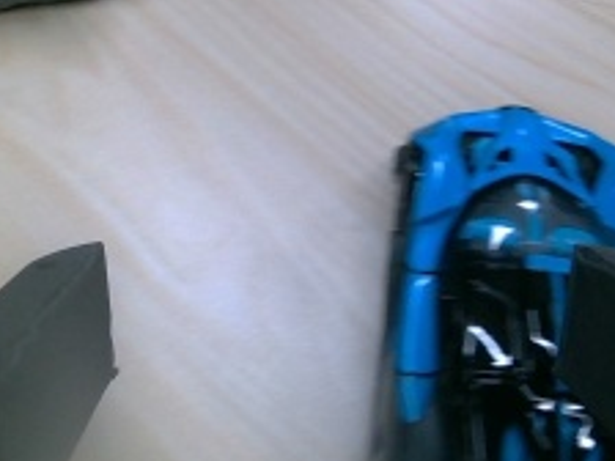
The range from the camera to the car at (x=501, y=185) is 0.155 metres.
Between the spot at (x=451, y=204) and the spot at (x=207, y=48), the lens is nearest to the spot at (x=451, y=204).
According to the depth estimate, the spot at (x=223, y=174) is 0.185 metres from the camera.
